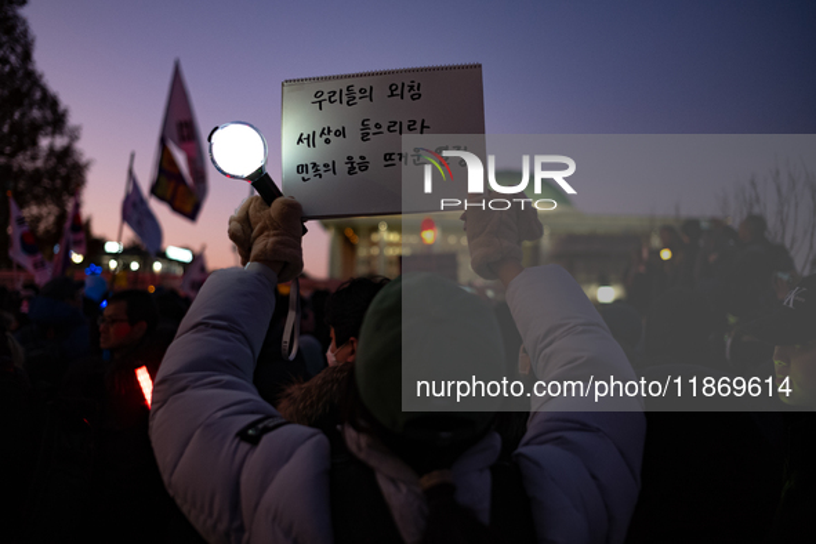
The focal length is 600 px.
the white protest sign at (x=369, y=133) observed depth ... 1.05 m
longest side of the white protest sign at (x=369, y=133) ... 0.39 m
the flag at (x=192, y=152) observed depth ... 4.34 m
